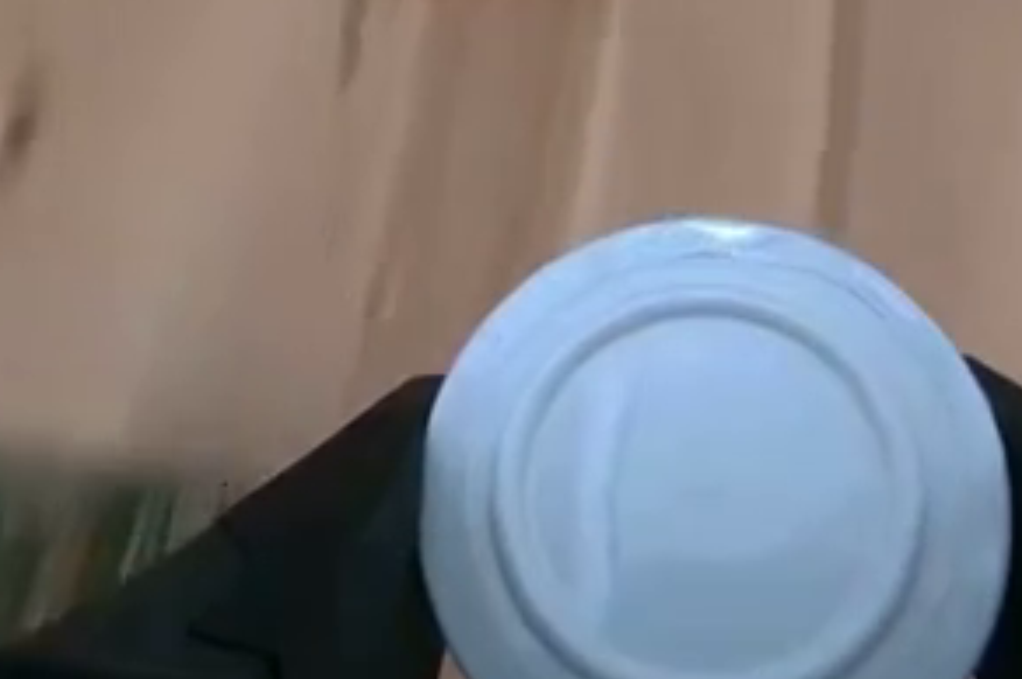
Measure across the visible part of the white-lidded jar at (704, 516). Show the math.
Real span ~ 4.4 cm
Endpoints: (421, 516), (1009, 516)
Apparent span = 1009 - 421 = 588 px
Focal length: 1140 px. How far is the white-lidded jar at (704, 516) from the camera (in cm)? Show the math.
Depth = focal length * real span / apparent span = 1140 * 4.4 / 588 = 8.5 cm
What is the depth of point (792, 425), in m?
0.085
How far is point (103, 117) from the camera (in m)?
0.247
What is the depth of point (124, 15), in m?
0.253
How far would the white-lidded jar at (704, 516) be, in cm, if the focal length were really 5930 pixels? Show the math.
Depth = focal length * real span / apparent span = 5930 * 4.4 / 588 = 44.4 cm
